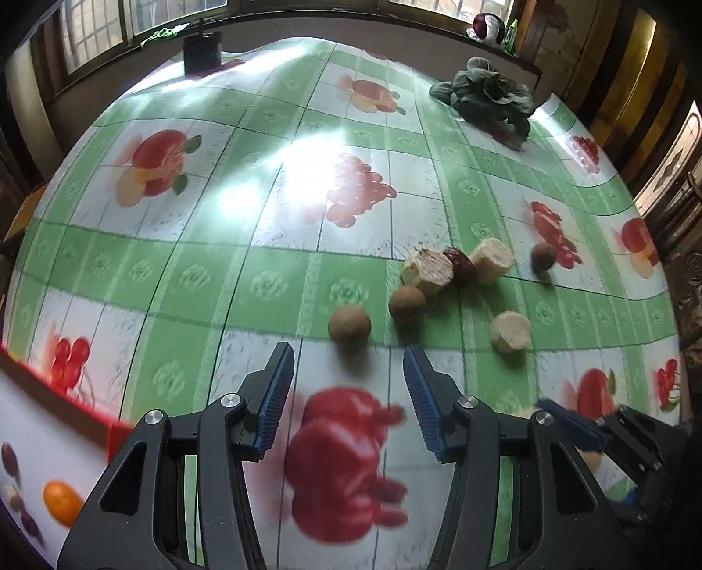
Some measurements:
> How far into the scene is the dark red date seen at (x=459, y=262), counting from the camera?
16 cm
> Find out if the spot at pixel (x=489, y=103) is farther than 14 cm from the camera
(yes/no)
yes
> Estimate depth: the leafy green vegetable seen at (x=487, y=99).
29 cm
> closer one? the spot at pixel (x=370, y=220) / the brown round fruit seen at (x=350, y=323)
the brown round fruit seen at (x=350, y=323)
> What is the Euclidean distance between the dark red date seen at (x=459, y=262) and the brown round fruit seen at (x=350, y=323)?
8 cm
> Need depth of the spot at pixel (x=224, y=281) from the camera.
16 cm
